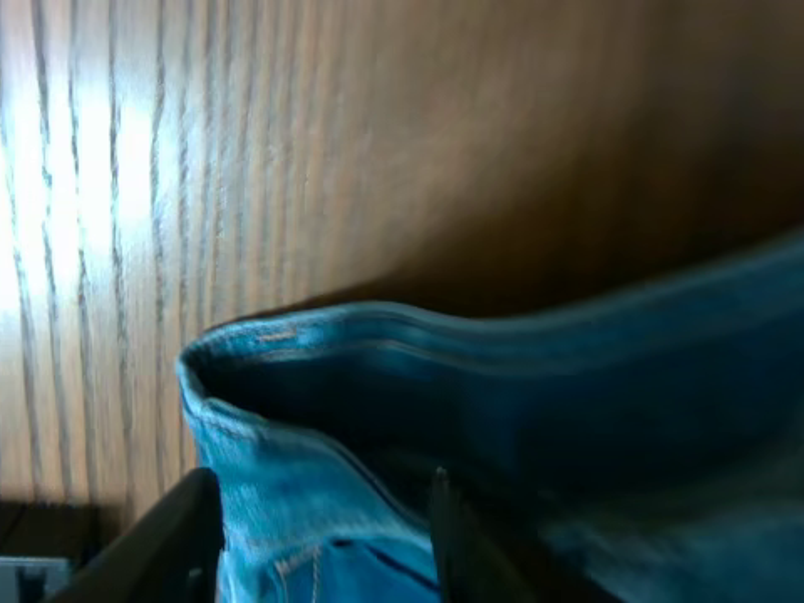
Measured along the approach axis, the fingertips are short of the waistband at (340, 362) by 3.7 cm.
